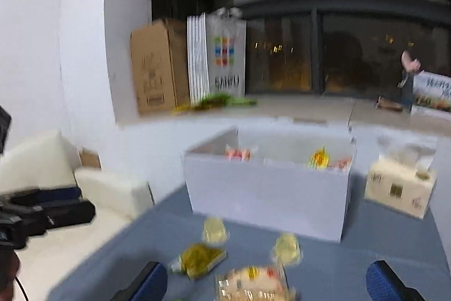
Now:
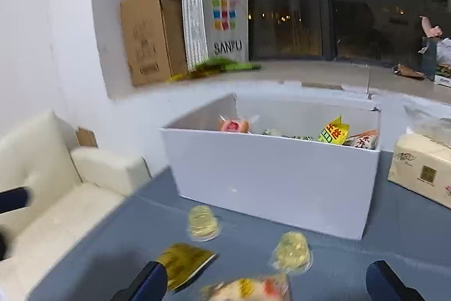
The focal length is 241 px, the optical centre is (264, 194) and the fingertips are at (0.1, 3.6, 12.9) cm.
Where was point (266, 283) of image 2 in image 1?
[268, 269]
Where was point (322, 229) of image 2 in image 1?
[309, 233]
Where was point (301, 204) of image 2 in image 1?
[292, 214]
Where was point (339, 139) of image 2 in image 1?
[322, 164]
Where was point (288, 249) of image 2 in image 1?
[284, 246]
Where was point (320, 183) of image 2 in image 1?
[307, 197]
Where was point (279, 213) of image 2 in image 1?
[274, 222]
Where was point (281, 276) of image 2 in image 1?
[278, 266]
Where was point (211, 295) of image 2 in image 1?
[226, 277]
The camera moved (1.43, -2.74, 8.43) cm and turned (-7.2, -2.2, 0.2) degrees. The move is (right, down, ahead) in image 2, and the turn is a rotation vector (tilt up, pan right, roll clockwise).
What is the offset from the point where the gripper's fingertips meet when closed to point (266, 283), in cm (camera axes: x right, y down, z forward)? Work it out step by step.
Match in image 1: (268, 269)
Lens distortion: small
Corrected for the turn = (268, 269) rotated by (7.2, 2.2, -0.2) degrees = (277, 237)
Parallax in y = 237 − 283 = -46 px
Pixels from centre = 237 − 194 = 43 px
Depth = (focal length × move down − pixels from centre × move ahead) / parallax = (241 × (-2.74) − 43 × 8.43) / (-46) = (-660.34 − 362.49) / (-46) = -1022.83 / (-46) = 22.2 cm
Right of the camera ≈ 0.2 cm
Down from the camera ≈ 8.6 cm
Offset = (right, down, depth) − fingertips = (0.2, 8.6, 22.2) − (0.1, 3.6, 12.9) = (0.1, 5.0, 9.3) cm
Between the fingers? no
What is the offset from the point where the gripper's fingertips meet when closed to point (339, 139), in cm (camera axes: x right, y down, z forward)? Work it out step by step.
Match in image 1: (322, 164)
Lens distortion: small
Corrected for the turn = (322, 164) rotated by (7.2, 2.2, -0.2) degrees = (333, 132)
Parallax in y = 132 − 139 = -7 px, too small to triangulate
Depth ≈ 30.7 cm
Right of the camera ≈ 10.1 cm
Down from the camera ≈ -7.4 cm
Offset = (right, down, depth) − fingertips = (10.1, -7.4, 30.7) − (0.1, 3.6, 12.9) = (10.0, -11.0, 17.8) cm
Between the fingers? no
